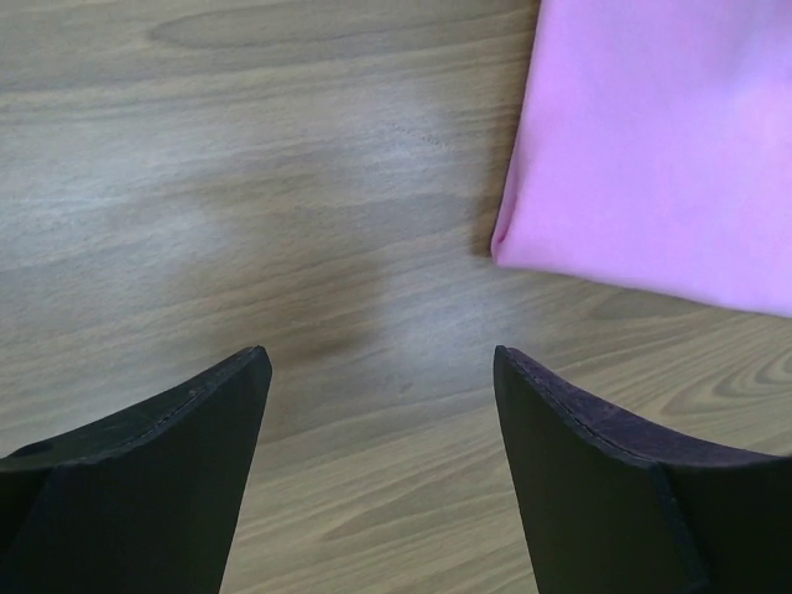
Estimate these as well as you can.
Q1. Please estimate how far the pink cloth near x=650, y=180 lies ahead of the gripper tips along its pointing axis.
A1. Around 10.0 cm to go.

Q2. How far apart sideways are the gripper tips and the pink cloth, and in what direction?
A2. About 12.1 cm right.

